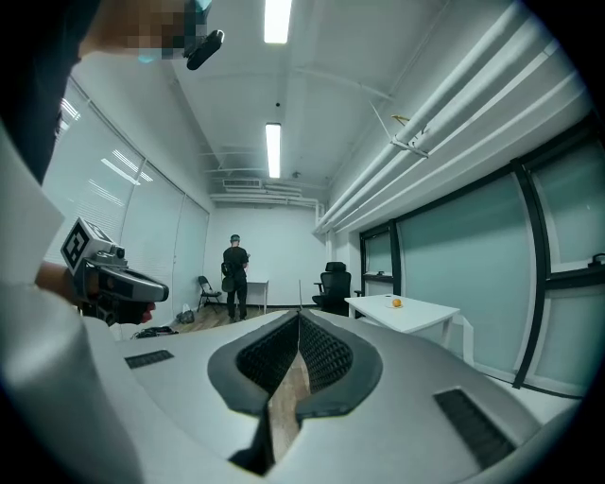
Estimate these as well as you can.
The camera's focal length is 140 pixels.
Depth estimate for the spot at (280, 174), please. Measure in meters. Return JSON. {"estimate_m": 2.6}
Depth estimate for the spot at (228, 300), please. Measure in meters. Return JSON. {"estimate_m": 2.6}
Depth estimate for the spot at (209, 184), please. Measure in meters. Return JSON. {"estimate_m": 3.2}
